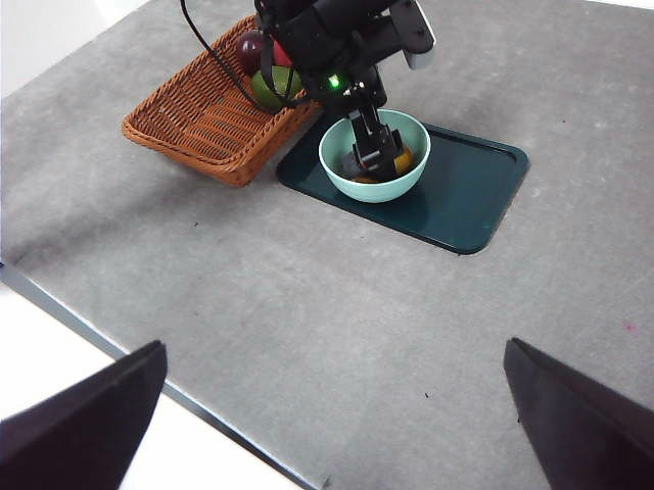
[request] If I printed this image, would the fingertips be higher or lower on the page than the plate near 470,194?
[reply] lower
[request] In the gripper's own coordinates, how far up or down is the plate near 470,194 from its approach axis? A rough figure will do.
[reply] 62 mm down
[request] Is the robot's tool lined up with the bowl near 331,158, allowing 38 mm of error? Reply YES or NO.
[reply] YES
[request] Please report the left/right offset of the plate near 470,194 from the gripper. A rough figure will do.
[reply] 150 mm to the right
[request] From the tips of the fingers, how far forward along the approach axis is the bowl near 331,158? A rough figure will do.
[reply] about 411 mm
